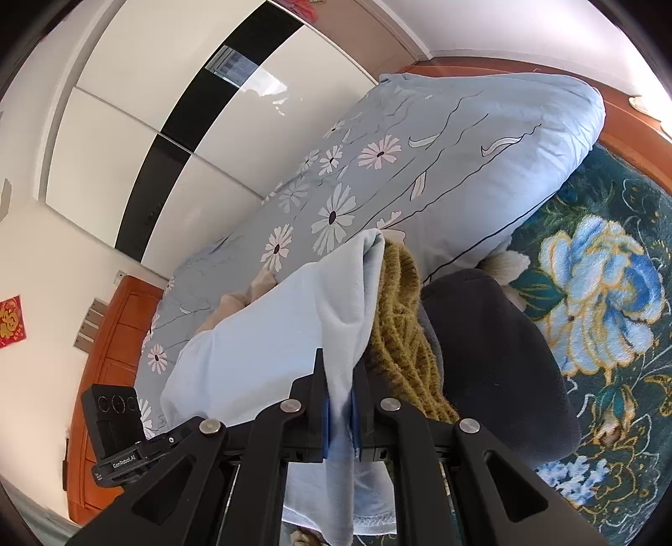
Operator: How far from the camera would you say the point at (247,170) is (mm)? Roughly is fine. Leave out the unit.
Robot: 1427
Operator: How far from the camera would you say the point at (368,425) is (mm)? Roughly is fine. Leave out the unit.
Robot: 73
Operator: How far from the camera would you say the point at (392,152) is (mm)? Roughly is fine. Leave out the unit.
Robot: 592
Operator: How far from the camera would you say the point at (206,260) is (mm)? Roughly is fine. Leave out the unit.
Robot: 1410
